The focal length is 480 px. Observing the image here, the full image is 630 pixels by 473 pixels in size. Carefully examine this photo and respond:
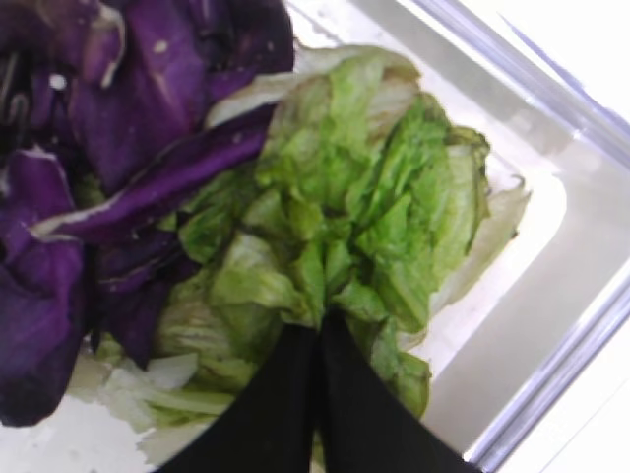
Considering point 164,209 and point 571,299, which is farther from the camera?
point 571,299

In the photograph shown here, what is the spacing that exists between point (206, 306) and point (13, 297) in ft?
0.153

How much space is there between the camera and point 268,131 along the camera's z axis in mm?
106

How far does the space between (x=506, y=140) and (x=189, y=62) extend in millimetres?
82

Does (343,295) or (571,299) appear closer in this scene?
(343,295)

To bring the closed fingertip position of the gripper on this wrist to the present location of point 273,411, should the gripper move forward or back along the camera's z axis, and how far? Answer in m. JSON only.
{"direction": "back", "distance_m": 0.042}

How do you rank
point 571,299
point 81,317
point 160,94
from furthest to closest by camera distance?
point 571,299 → point 81,317 → point 160,94

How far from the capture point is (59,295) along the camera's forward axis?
0.395 ft

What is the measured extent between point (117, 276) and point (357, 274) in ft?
0.204

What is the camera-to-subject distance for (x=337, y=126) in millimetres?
103

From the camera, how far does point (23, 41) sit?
0.101 meters

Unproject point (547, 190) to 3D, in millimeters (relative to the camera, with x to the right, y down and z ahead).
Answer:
(66, -9, 138)

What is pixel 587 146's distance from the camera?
0.401 ft

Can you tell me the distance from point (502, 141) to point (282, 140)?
0.061m

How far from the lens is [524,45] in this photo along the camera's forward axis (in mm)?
124

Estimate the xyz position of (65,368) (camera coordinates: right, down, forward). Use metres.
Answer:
(-0.065, 0.037, 0.124)

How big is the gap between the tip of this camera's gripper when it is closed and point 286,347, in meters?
0.022

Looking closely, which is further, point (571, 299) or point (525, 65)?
point (571, 299)

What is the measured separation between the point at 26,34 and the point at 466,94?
10.1 centimetres

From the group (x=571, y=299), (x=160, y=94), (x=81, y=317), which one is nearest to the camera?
(x=160, y=94)

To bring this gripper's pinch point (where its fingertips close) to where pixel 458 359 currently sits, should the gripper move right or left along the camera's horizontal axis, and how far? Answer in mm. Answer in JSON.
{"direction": "right", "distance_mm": 45}

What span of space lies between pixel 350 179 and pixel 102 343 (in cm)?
8.3

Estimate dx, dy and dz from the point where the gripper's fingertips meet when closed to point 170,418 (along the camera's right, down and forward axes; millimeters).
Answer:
(-40, 20, 12)

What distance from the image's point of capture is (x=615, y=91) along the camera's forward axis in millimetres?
136

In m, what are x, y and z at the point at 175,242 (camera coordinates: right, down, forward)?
(-0.036, 0.005, 0.121)

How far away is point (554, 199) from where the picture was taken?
140 mm

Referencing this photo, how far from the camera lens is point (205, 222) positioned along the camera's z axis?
116mm
